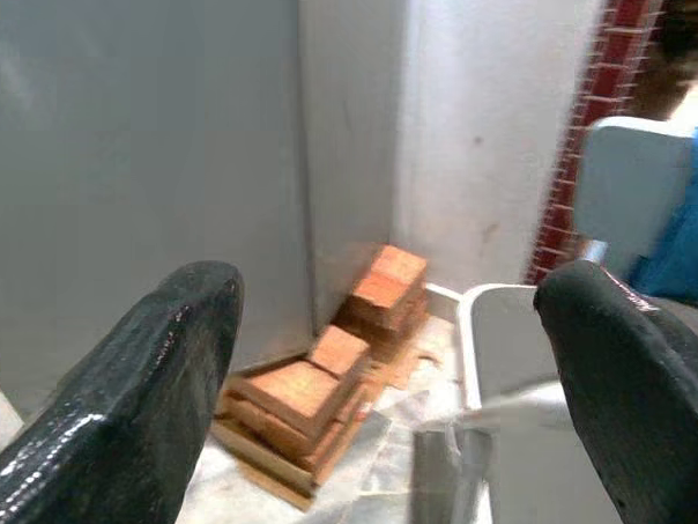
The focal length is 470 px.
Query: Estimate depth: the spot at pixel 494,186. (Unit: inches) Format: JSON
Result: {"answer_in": 37.4}
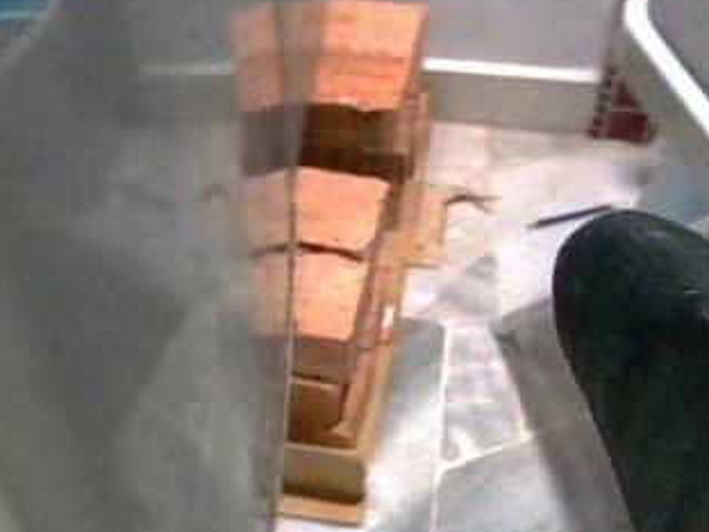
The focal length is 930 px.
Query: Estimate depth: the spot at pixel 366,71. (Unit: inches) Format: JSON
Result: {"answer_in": 38.1}
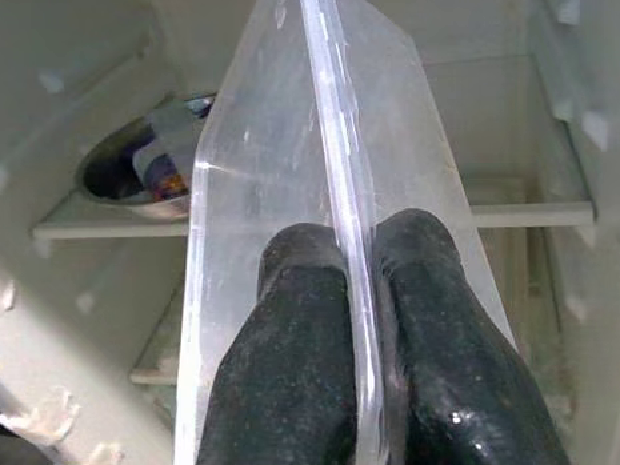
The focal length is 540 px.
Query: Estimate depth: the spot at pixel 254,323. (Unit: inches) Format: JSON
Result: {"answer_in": 2.7}
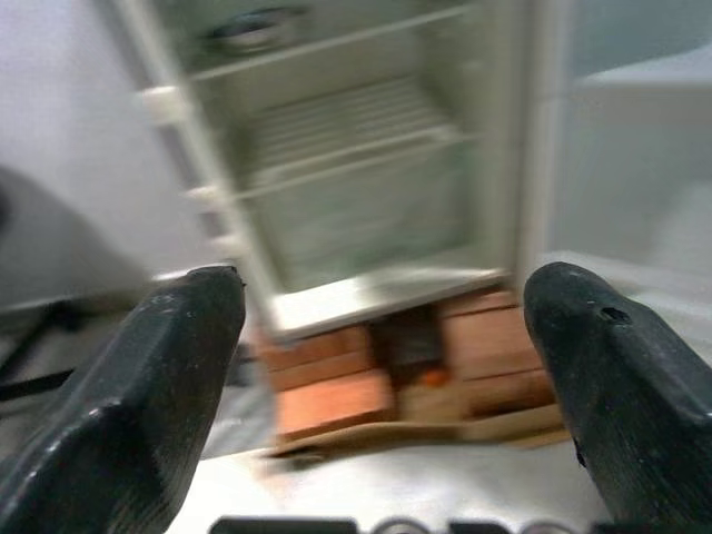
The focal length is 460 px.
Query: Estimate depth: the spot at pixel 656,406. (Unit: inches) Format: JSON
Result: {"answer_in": 2.4}
